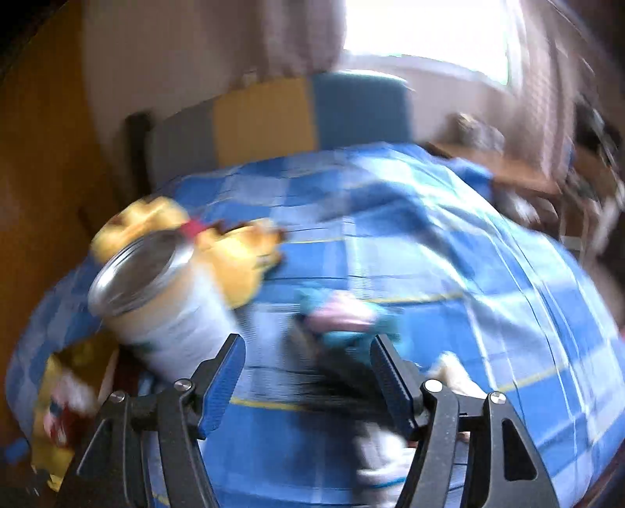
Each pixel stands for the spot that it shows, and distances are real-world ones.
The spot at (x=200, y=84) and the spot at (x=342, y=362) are 1225 millimetres apart.
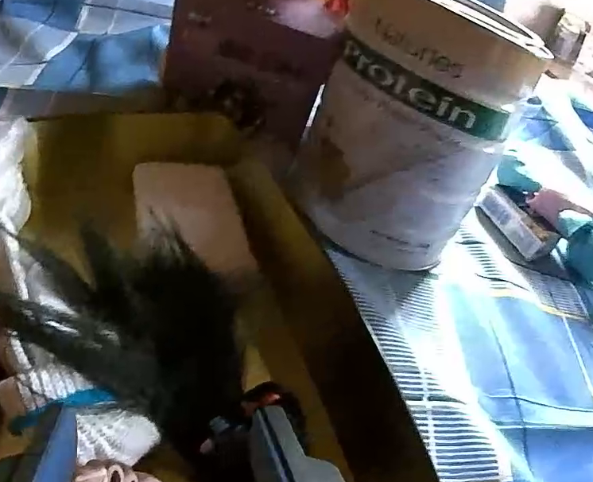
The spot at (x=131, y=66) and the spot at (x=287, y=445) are 405 millimetres apart.
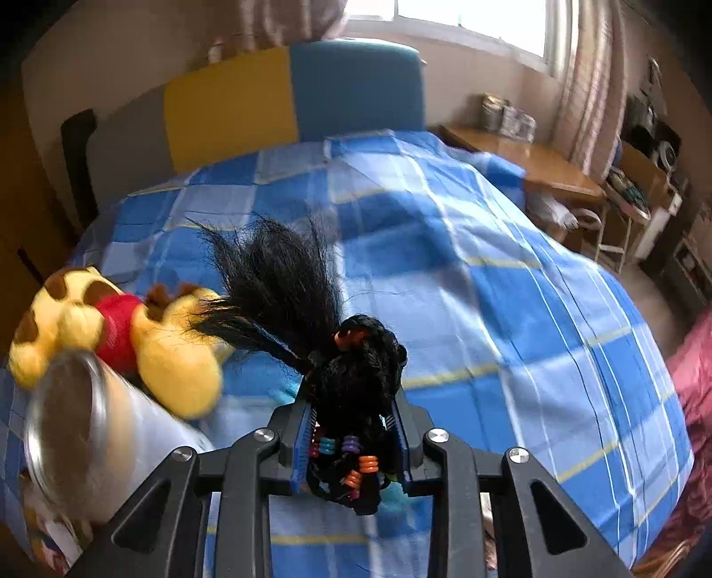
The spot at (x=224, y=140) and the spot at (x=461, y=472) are 801 millimetres apart.
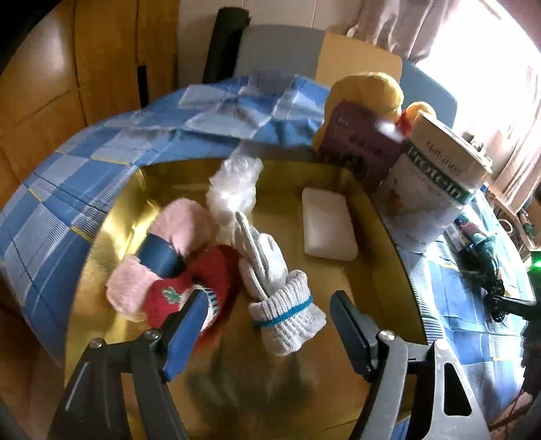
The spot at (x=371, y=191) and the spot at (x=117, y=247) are 328 millimetres apart.
